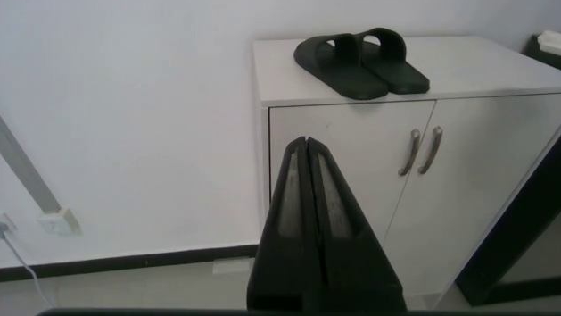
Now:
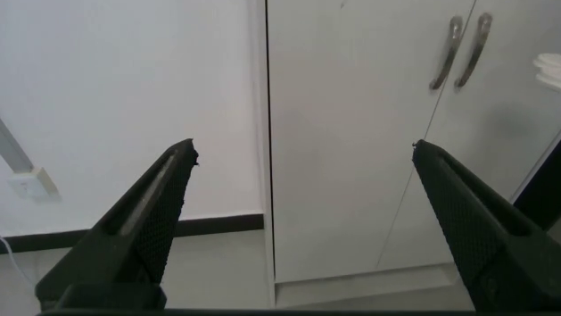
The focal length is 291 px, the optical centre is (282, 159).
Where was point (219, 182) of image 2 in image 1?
[223, 217]
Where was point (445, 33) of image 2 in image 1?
[408, 140]
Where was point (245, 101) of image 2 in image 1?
[248, 154]
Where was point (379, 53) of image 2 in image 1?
[357, 155]
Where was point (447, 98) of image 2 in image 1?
[412, 181]
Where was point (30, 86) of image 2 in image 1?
[62, 145]
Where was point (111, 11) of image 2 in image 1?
[134, 87]
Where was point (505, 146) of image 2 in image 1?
[462, 209]
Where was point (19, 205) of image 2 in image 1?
[44, 239]
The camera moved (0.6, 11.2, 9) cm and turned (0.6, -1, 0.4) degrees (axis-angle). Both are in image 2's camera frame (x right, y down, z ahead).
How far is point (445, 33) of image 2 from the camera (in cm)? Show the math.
In image 1: (408, 140)
Lens distortion: small
With the camera's turn undone = (408, 140) rotated by (-0.6, 1, -0.4) degrees = (414, 142)
Parallax in y = 142 - 33 = 109 px
Pixels from centre = 142 - 159 = -17 px
Depth = (focal length * move down - pixels from centre * move ahead) / parallax = (291 * 11.2 - (-17) * 9) / 109 = (3259.2 - (-153)) / 109 = 3412.2 / 109 = 31.3 cm
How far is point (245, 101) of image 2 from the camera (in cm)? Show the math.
In image 1: (248, 154)
Lens distortion: small
With the camera's turn undone = (248, 154) rotated by (-0.6, 1, -0.4) degrees = (253, 157)
Parallax in y = 157 - 101 = 56 px
Pixels from centre = 157 - 159 = -2 px
Depth = (focal length * move down - pixels from centre * move ahead) / parallax = (291 * 11.2 - (-2) * 9) / 56 = (3259.2 - (-18)) / 56 = 3277.2 / 56 = 58.5 cm
